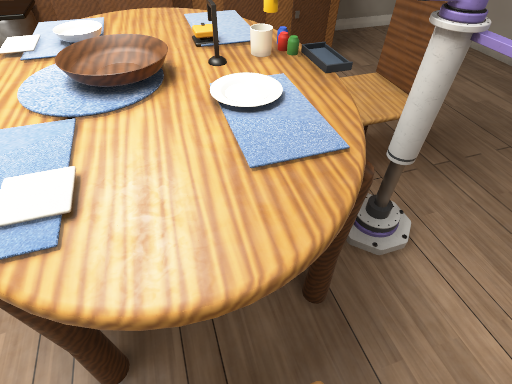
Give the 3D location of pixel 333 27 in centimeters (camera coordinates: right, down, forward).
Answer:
(72.6, -154.1, 290.3)

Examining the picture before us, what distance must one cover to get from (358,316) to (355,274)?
197 millimetres

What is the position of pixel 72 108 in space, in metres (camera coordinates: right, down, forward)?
(-0.518, -0.236, 0.875)

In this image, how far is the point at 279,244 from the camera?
0.57 m

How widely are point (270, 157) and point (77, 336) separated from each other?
694mm

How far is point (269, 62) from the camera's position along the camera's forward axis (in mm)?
1150

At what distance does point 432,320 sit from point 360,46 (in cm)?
306.8

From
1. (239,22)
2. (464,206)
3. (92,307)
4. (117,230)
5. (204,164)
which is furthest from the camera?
(464,206)

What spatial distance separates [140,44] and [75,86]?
287 millimetres

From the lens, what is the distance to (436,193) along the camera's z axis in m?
1.79

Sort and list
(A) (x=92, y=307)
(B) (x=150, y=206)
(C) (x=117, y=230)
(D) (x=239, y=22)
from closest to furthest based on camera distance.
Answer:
1. (A) (x=92, y=307)
2. (C) (x=117, y=230)
3. (B) (x=150, y=206)
4. (D) (x=239, y=22)

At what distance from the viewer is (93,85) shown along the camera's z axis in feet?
3.00

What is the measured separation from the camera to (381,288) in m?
1.37

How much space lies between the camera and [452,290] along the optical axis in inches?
53.71

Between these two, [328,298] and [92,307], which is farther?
[328,298]

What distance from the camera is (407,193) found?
5.881 feet

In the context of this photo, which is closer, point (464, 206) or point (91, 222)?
point (91, 222)

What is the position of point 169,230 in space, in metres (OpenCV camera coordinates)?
(-0.164, 0.073, 0.588)

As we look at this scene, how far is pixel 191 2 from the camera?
7.841 ft

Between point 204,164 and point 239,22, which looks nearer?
point 204,164

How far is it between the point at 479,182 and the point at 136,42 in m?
1.99

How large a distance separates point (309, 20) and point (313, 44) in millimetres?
1847

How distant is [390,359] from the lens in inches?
45.75
